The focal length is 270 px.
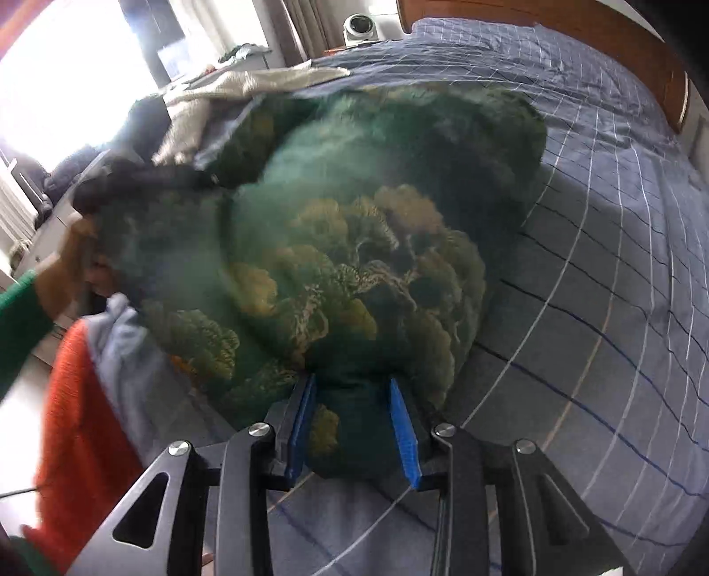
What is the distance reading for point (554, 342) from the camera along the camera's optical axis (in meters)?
0.13

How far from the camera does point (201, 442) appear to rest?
0.14m

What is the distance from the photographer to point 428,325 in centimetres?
11.5

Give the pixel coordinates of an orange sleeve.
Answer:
(84, 439)

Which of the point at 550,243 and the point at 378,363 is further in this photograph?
the point at 550,243

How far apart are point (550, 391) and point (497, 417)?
35 mm

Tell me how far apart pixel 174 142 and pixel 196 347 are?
0.50 meters

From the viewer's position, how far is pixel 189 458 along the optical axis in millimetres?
63

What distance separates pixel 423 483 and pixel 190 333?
107 mm

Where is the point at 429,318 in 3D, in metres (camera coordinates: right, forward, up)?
(0.035, 0.115, -0.005)

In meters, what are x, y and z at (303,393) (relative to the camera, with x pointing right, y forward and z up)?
(-0.018, 0.100, -0.033)

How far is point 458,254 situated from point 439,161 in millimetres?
57

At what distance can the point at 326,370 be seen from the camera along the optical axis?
0.368 ft

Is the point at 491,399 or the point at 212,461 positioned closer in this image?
the point at 212,461

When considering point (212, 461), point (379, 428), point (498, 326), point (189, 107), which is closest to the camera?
point (212, 461)

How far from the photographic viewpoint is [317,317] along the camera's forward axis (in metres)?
0.11

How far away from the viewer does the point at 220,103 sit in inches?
18.41

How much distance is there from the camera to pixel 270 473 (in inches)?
2.56
